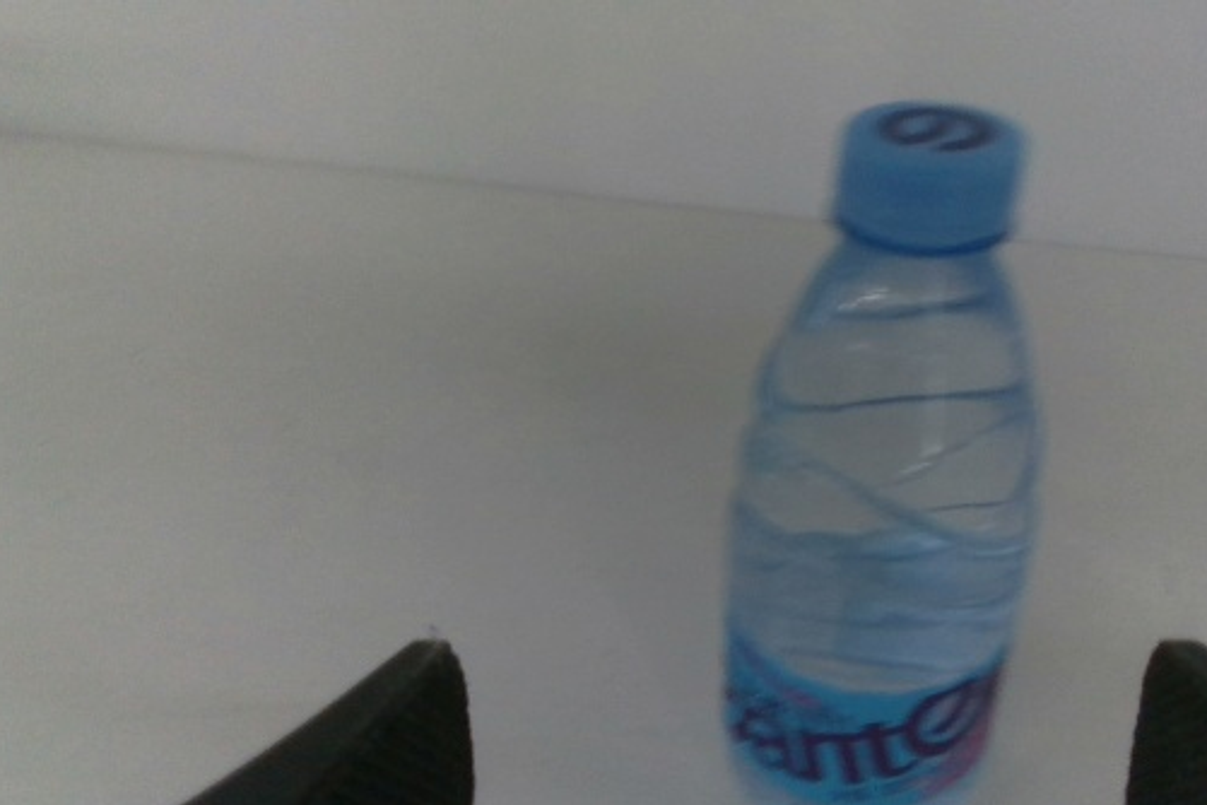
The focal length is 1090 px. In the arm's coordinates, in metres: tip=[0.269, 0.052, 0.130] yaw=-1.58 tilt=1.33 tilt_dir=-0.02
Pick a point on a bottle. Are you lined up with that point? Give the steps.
Bottle: at (880, 509)
Where the gripper would land, going straight down: below the image
Error right in the image ≈ 0.021 m
Error up in the image ≈ 0.086 m
Image right, in the arm's axes = (cos(yaw), sin(yaw)) = (cos(-1.58), sin(-1.58)) = (-0.009, -1.000)
Image up, in the arm's axes = (-sin(yaw), cos(yaw)) = (1.000, -0.009)
Move = error right * image right + error up * image up = 0.021 * (-0.009, -1.000) + 0.086 * (1.000, -0.009) = (0.086, -0.022) m
New position = tip + move = (0.269, 0.052) + (0.086, -0.022) = (0.355, 0.030) m
Length of the move = sqrt(0.086^2 + (-0.022)^2) = 0.089 m
Lined up (within 0.02 m)? 0.089 >= 0.02, so no
